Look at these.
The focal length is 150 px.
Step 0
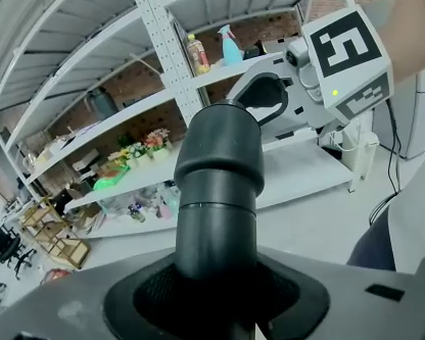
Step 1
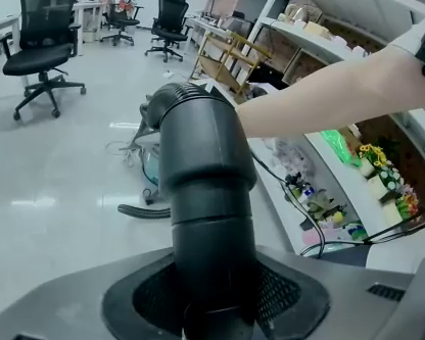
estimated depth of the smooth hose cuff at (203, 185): 0.088m
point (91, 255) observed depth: 0.545m
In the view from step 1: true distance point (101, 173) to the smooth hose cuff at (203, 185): 0.956m
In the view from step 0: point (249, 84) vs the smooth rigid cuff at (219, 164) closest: the smooth rigid cuff at (219, 164)
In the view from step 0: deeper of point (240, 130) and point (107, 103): point (107, 103)
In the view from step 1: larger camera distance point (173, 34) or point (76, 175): point (173, 34)
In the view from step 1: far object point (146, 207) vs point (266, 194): point (266, 194)
